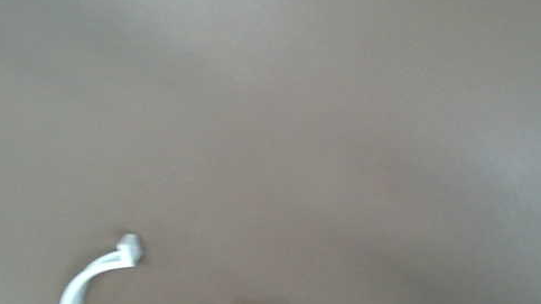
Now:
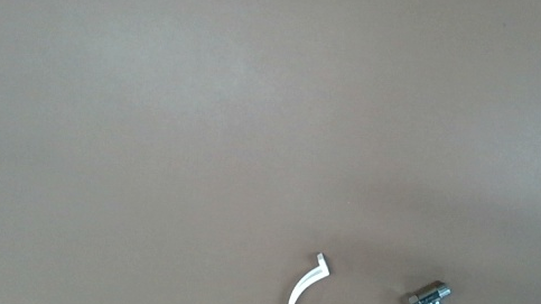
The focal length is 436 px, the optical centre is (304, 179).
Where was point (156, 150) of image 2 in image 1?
out of view
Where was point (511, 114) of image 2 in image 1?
[446, 132]
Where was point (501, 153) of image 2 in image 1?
[414, 180]
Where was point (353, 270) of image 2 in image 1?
[172, 269]
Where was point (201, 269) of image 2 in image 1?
out of view
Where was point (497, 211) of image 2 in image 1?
[384, 254]
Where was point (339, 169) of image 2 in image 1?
[187, 131]
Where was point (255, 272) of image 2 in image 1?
[43, 230]
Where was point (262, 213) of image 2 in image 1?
[67, 156]
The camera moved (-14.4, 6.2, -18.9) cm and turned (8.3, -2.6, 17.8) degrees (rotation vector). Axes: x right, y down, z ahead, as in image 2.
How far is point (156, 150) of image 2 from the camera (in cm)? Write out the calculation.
In image 1: out of view, so can't triangulate
Depth: about 62.2 cm
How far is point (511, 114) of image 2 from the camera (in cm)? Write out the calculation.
In image 1: (446, 132)
Lens distortion: small
With the camera's turn undone = (446, 132) rotated by (-8.3, 2.6, -17.8) degrees = (454, 150)
Shift in x = 454 - 511 = -57 px
Pixels from centre = 454 - 304 = 150 px
Depth = (focal length * move right - pixels from centre * move ahead) / shift = (436 * (-14.4) - 150 * (-18.9)) / (-57) = (-6278.4 - (-2835)) / (-57) = -3443.4 / (-57) = 60.4 cm
